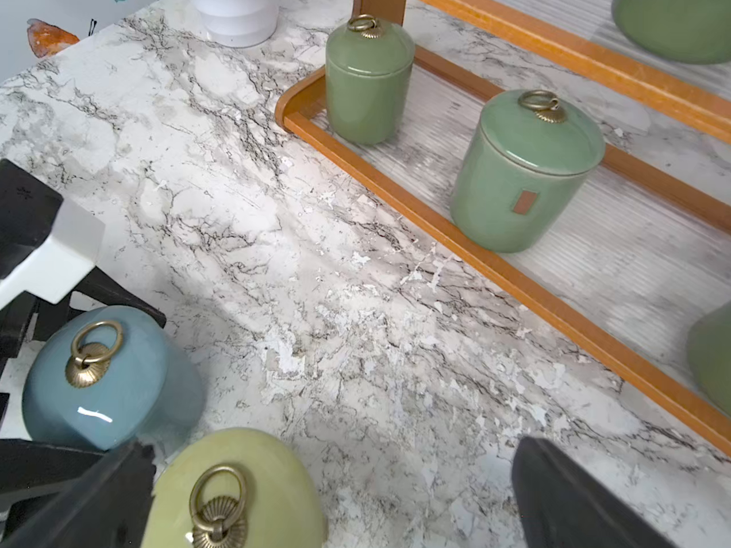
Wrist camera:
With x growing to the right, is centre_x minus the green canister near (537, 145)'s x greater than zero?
no
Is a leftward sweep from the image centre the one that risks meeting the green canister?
no
